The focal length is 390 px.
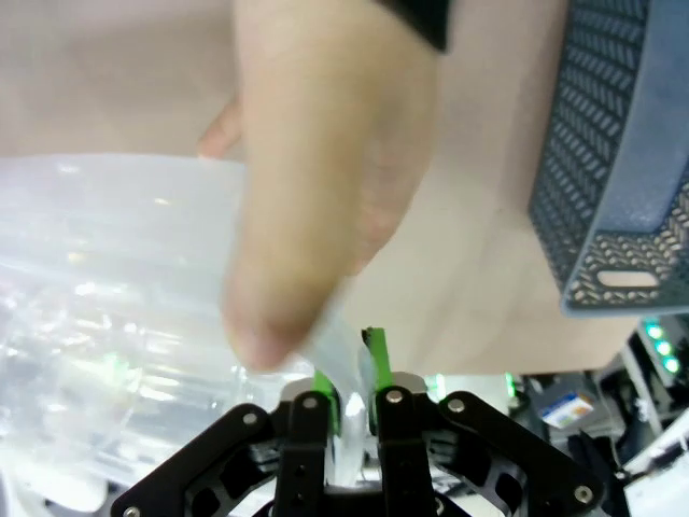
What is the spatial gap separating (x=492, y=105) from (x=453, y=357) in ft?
1.16

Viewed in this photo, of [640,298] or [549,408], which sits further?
[549,408]

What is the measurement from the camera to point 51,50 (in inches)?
10.10

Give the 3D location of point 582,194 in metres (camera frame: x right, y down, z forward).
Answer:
(0.181, -0.055, 0.257)

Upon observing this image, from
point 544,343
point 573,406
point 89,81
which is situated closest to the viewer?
point 89,81

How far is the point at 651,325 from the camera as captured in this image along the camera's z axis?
5.531 feet

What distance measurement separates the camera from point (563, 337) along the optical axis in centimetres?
50.2

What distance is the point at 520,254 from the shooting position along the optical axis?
409 millimetres

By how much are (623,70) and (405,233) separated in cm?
26.0

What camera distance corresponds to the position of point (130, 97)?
0.30 m

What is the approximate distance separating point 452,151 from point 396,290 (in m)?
0.18

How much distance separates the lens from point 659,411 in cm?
156.9

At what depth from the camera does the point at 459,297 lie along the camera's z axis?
455 millimetres

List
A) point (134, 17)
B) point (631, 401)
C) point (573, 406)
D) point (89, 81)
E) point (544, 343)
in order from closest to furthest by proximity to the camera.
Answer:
point (134, 17)
point (89, 81)
point (544, 343)
point (573, 406)
point (631, 401)

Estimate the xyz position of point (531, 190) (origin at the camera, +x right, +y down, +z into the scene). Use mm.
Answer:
(185, -76, 355)

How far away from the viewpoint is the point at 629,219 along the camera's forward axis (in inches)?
14.35

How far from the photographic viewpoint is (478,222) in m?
0.38

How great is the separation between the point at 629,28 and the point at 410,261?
1.024ft

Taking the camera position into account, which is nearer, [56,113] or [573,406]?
[56,113]

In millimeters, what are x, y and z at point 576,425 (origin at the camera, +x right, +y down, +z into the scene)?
(1532, 1051, 2128)

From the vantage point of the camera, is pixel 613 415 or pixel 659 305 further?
pixel 613 415

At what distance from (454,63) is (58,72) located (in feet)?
1.21

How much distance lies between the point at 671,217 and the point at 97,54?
635 millimetres
